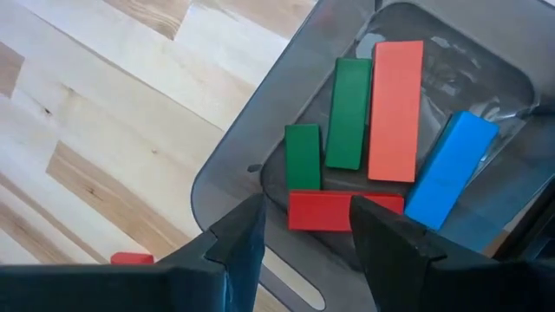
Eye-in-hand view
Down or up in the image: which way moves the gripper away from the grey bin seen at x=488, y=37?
Down.
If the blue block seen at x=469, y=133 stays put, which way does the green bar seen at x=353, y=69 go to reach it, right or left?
Right.
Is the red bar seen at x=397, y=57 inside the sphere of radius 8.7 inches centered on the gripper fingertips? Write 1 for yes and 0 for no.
1
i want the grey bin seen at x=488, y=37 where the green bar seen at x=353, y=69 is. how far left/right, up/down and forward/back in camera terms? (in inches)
3 inches to the left, 1 inch down and 0 inches forward.
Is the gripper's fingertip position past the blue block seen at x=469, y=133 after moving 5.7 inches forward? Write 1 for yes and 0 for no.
1
